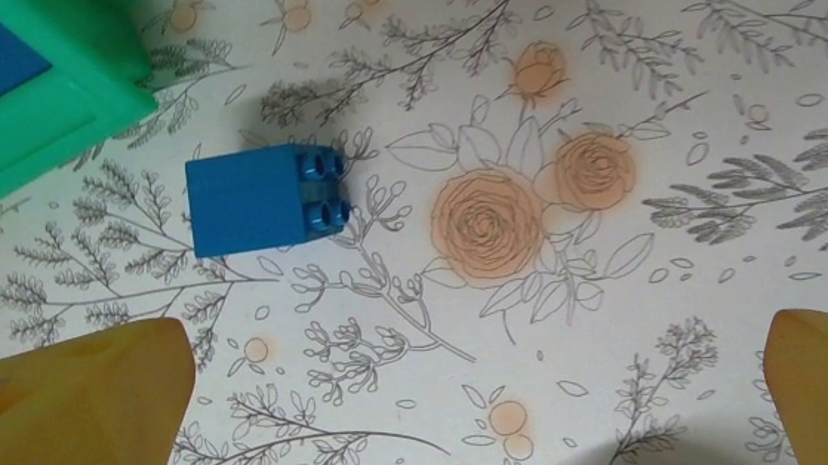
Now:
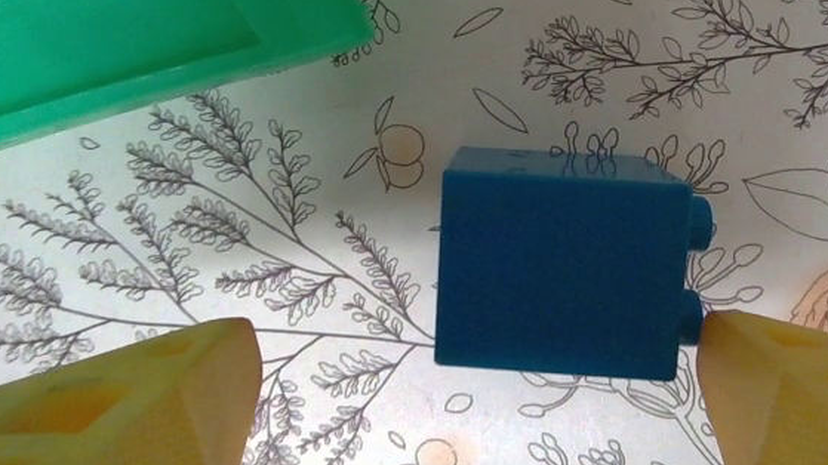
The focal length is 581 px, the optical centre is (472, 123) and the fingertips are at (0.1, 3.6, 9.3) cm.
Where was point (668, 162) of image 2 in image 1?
[344, 145]
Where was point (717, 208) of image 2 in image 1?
[376, 165]
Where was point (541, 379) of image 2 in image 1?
[303, 288]
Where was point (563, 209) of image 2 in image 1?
[239, 167]
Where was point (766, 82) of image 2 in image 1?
[385, 90]
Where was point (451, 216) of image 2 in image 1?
[192, 183]
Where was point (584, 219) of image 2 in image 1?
[249, 170]
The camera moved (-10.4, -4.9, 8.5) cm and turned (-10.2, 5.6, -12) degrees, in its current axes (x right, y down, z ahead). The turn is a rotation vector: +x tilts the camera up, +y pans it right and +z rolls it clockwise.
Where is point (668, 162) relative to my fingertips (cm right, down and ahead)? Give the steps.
In image 1: (344, 145)
Lens distortion: small
With the camera's turn undone = (344, 145) rotated by (10.2, -5.6, 12) degrees = (290, 6)
Parallax in x = 290 - 668 = -378 px
Pixels from centre = 290 - 472 = -182 px
Depth = (focal length * move right - pixels from centre * move ahead) / parallax = (581 * (-10.4) - (-182) * 8.5) / (-378) = (-6042.4 - (-1547)) / (-378) = -4495.4 / (-378) = 11.9 cm
Right of the camera = (x - centre x) * depth / focal length = (668 - 472) * 11.9 / 581 = 4.0 cm
Down from the camera = (y - centre y) * depth / focal length = (162 - 123) * 11.9 / 581 = 0.8 cm
From the fingertips = (right, down, depth) - fingertips = (4.0, 0.8, 11.9) - (0.1, 3.6, 9.3) = (3.9, -2.8, 2.6) cm
Would closing now pinch that exact spot? no
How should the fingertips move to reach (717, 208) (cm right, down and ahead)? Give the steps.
In image 1: (376, 165)
Lens distortion: small
With the camera's turn undone = (376, 165) rotated by (10.2, -5.6, 12) degrees = (320, 34)
Parallax in x = 320 - 717 = -397 px
Pixels from centre = 320 - 472 = -152 px
Depth = (focal length * move right - pixels from centre * move ahead) / parallax = (581 * (-10.4) - (-152) * 8.5) / (-397) = (-6042.4 - (-1292)) / (-397) = -4750.4 / (-397) = 12.0 cm
Right of the camera = (x - centre x) * depth / focal length = (717 - 472) * 12.0 / 581 = 5.1 cm
Down from the camera = (y - centre y) * depth / focal length = (208 - 123) * 12.0 / 581 = 1.8 cm
From the fingertips = (right, down, depth) - fingertips = (5.1, 1.8, 12.0) - (0.1, 3.6, 9.3) = (5.0, -1.8, 2.7) cm
Would closing now pinch that exact spot? no
